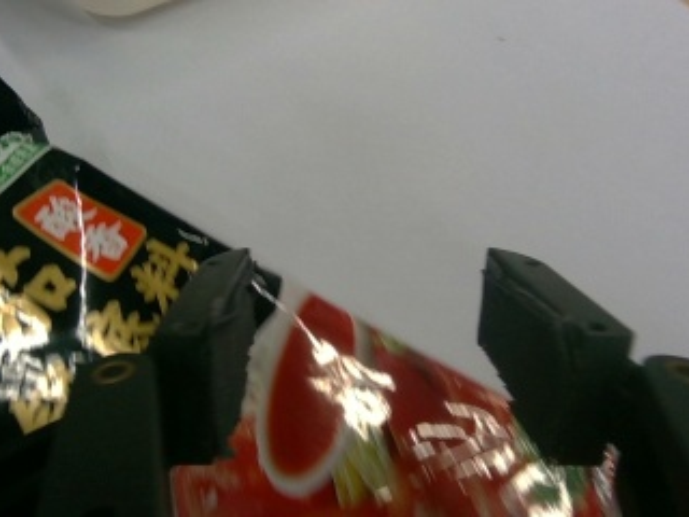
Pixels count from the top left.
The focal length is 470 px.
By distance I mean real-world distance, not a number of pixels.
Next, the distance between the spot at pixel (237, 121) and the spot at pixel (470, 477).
152 mm or so.

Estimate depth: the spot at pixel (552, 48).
About 246 mm.

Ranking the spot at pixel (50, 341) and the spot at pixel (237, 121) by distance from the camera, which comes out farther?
The spot at pixel (237, 121) is the farther one.

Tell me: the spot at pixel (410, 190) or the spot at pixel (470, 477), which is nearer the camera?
Pretty sure it's the spot at pixel (470, 477).

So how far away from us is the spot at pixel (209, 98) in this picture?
190 mm, roughly.

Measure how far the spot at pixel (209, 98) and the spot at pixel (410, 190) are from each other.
It comes to 90 mm.

